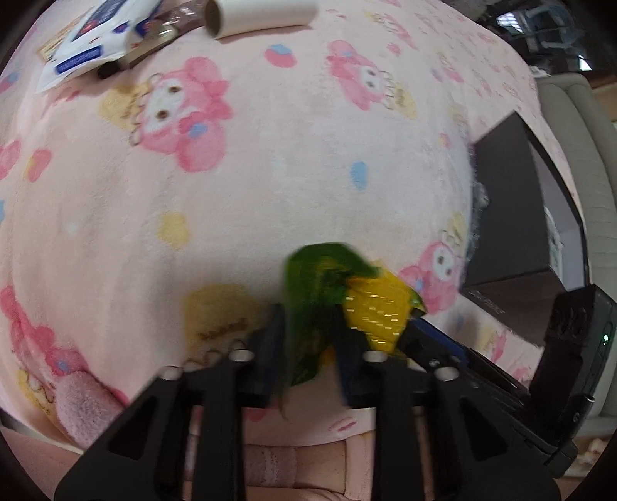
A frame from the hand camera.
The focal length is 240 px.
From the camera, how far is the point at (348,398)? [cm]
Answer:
6.6 cm
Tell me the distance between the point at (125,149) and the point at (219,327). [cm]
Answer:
10.9 cm
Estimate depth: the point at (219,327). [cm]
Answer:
10.6 cm
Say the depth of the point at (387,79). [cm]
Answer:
17.4 cm
